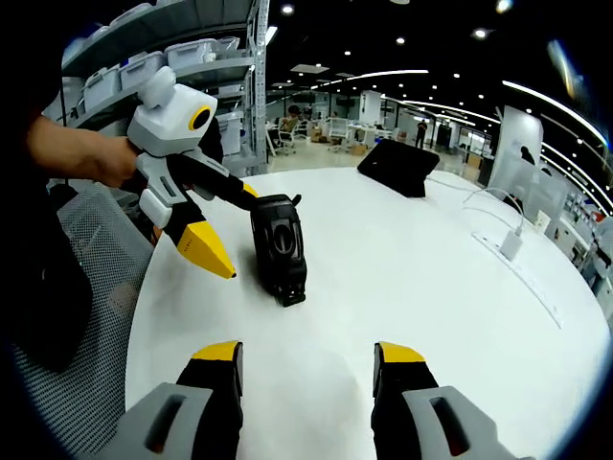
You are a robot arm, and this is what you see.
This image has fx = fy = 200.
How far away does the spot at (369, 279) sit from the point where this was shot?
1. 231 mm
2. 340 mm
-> 1.
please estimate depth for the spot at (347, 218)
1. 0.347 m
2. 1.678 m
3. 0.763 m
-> 1.
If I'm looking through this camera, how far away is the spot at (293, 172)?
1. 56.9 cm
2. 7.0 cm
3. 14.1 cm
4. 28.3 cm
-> 1.
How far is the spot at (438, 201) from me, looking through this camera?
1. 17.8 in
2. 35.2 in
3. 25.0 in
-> 1.
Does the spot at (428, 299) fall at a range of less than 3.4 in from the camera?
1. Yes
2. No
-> 2.
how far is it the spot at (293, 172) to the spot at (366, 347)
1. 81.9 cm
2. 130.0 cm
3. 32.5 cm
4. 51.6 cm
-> 4.
